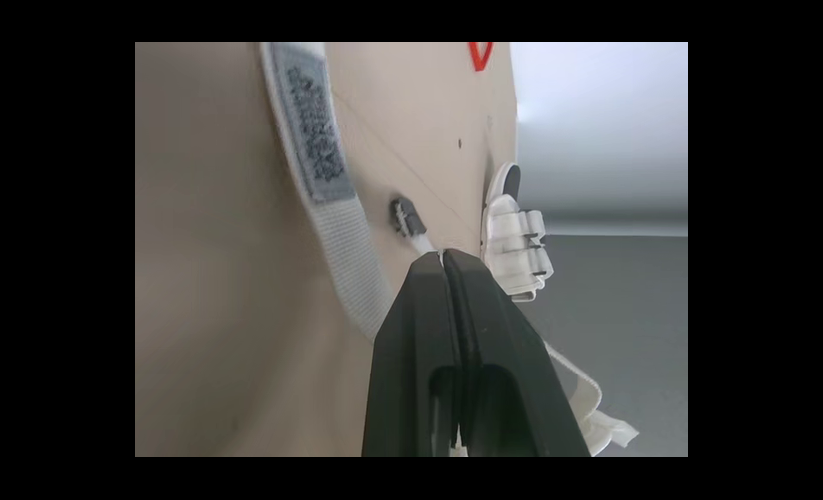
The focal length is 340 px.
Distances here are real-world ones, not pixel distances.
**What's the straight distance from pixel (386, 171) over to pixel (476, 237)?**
24.1 cm

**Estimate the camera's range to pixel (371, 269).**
10.7 cm

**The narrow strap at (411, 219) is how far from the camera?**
15.0 cm

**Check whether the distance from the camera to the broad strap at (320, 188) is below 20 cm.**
Yes

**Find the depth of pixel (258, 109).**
8.6 cm

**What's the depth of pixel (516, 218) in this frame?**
38.3 cm

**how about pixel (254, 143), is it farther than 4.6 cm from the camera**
Yes

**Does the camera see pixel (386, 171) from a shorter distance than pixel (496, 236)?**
Yes

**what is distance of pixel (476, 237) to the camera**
37.7 cm

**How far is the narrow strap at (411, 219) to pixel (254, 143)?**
7.7 cm

